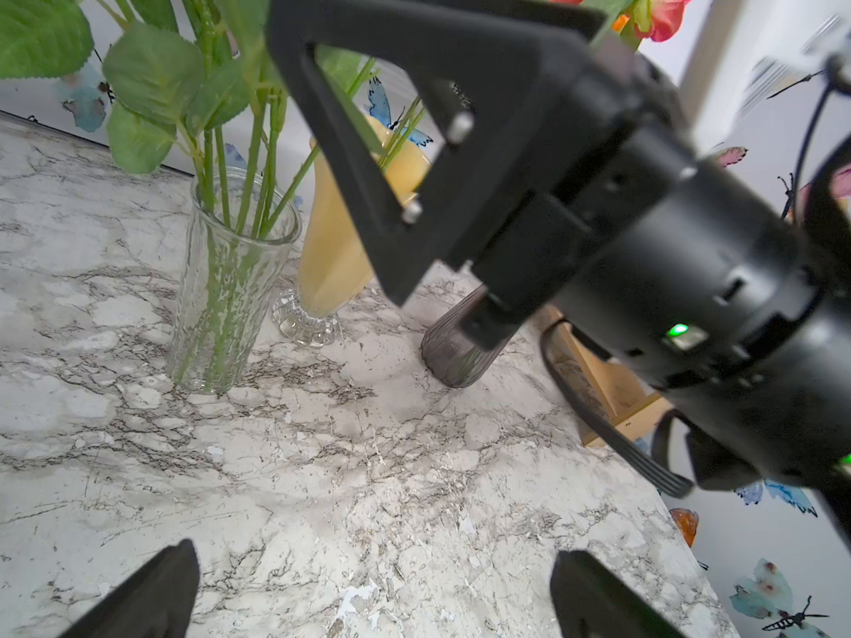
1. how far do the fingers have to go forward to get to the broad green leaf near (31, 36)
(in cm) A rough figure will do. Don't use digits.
Fourteen centimetres
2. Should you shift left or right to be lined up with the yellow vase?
Left
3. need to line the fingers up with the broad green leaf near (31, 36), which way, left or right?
Left
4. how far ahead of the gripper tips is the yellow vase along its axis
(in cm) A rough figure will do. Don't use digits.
Thirty-two centimetres
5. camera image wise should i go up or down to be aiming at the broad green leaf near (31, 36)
Up
